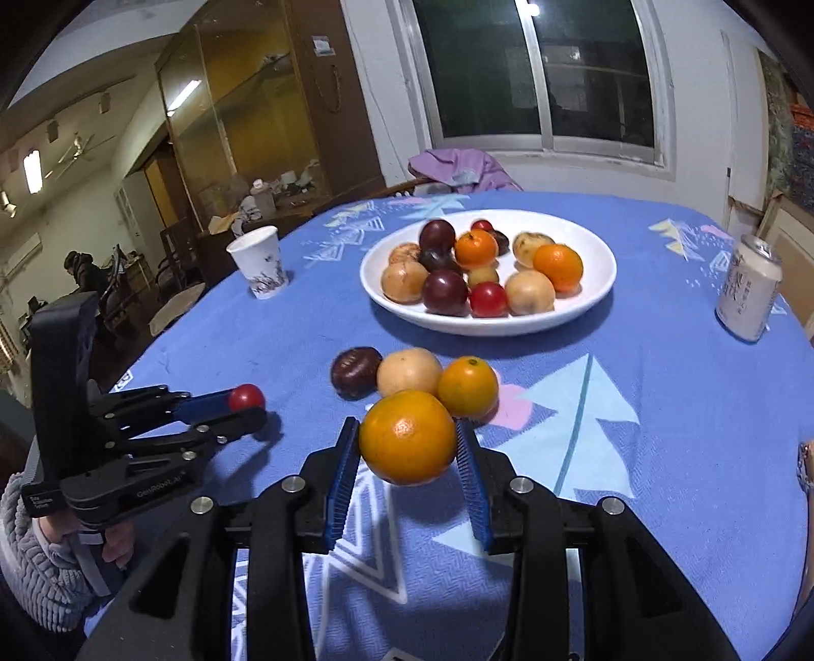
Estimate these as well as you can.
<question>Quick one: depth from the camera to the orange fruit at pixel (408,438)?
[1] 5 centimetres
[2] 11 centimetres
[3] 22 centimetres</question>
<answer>[2]</answer>
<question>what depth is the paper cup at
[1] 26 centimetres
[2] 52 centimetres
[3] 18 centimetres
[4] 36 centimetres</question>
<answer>[4]</answer>
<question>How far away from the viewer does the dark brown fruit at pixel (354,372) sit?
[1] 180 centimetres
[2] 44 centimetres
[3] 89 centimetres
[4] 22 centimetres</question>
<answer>[4]</answer>
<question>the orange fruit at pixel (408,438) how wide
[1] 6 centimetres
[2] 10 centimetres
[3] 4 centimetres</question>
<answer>[3]</answer>
